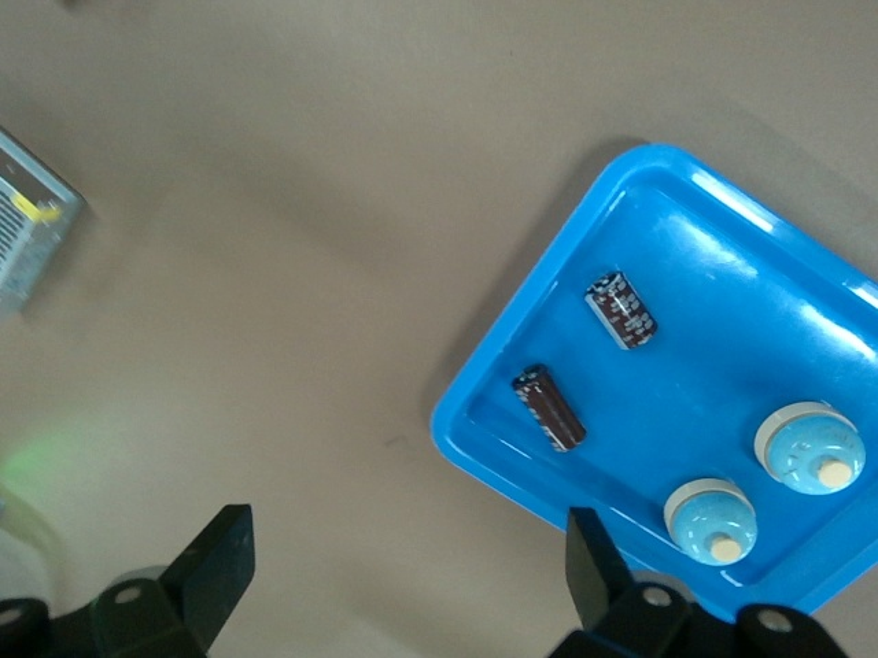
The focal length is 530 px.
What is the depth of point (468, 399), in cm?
39.2
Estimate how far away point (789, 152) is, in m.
0.331
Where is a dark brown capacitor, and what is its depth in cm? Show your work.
Pixel: (535, 387)
Edges: (524, 370), (574, 447)
Apparent span = sqrt((574 - 524)^2 + (447 - 370)^2) = 92 px
Real span ≈ 6.6 cm
Depth = focal length * real span / apparent span = 530 * 6.6 / 92 = 38.0 cm
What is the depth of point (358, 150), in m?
0.366
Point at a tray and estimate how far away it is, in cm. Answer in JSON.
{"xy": [766, 318], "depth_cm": 36.3}
